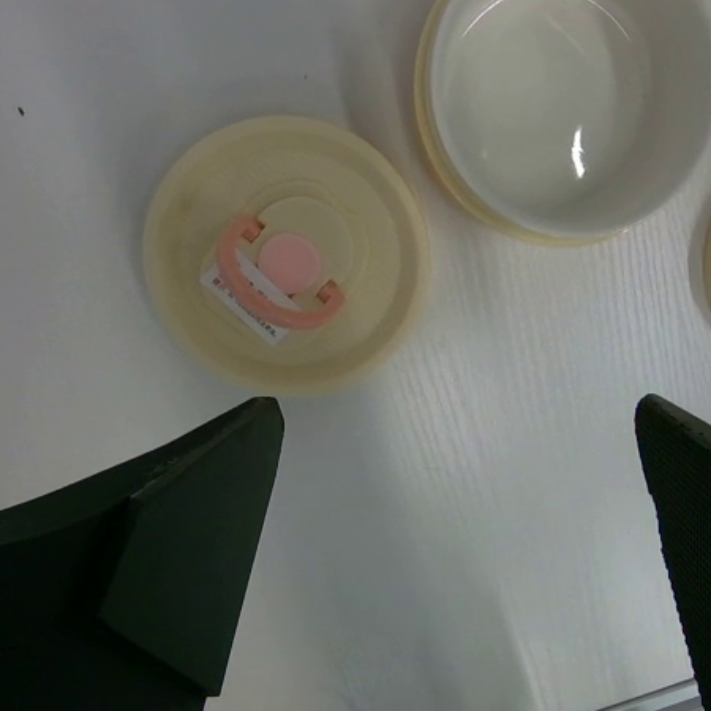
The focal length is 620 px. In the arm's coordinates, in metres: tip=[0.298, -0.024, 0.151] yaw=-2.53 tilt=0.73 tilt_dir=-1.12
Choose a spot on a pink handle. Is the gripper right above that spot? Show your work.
Pink handle: pixel (245, 228)
Where the gripper would land: (415, 329)
Offset right in the image ~ -0.068 m
Offset up in the image ~ 0.045 m
Image right, in the arm's axes = (cos(yaw), sin(yaw)) = (cos(-2.53), sin(-2.53)) = (-0.819, -0.574)
Image up, in the arm's axes = (-sin(yaw), cos(yaw)) = (0.574, -0.819)
Move = offset right * image right + offset up * image up = -0.068 * (-0.819, -0.574) + 0.045 * (0.574, -0.819) = (0.082, 0.002) m
Goal = tip + move = (0.298, -0.024) + (0.082, 0.002) = (0.380, -0.022) m
Length of the move = sqrt(0.082**2 + 0.002**2) = 0.082 m
Lined up (within 0.02 m)? 0.082 >= 0.02, so no
